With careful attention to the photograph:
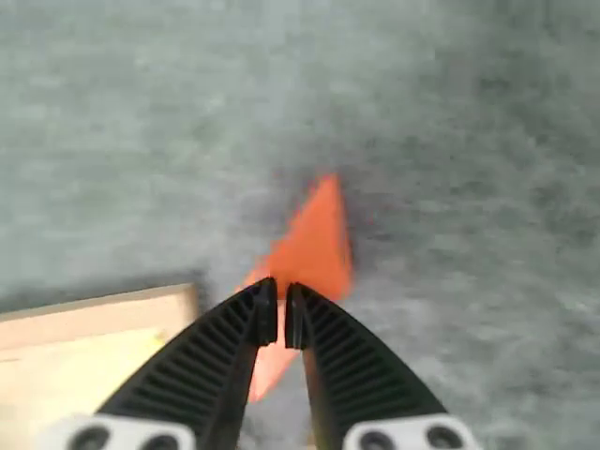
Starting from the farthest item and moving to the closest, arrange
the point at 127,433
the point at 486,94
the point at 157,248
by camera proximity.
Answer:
the point at 157,248 → the point at 486,94 → the point at 127,433

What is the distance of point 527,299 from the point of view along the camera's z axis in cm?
13.2

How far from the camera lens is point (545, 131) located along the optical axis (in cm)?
12.4

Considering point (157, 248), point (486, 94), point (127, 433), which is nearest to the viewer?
point (127, 433)

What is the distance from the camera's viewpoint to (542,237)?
0.13m

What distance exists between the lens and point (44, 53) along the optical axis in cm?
14.7

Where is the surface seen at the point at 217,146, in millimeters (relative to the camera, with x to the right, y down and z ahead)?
(-26, -24, 141)

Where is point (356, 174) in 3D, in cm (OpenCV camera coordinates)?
(2.0, -1.4, 13.5)

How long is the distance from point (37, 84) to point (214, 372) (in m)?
0.12

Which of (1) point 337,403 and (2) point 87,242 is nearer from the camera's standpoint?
(1) point 337,403

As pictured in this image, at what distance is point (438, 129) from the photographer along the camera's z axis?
0.13 meters

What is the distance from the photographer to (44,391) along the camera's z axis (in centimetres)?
16.5

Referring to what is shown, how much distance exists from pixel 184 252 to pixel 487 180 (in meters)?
0.10

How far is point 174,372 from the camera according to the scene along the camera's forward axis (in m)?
0.09

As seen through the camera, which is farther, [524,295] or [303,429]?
[303,429]

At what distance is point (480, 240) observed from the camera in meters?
0.13

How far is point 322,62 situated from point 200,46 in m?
0.04

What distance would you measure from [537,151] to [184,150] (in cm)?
11.0

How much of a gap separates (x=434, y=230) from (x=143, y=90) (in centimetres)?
10.5

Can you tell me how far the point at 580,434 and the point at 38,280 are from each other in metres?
0.20

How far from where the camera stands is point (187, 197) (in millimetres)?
146

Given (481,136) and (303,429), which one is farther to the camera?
(303,429)

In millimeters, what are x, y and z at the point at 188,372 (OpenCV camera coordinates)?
(-22, 32, 89)
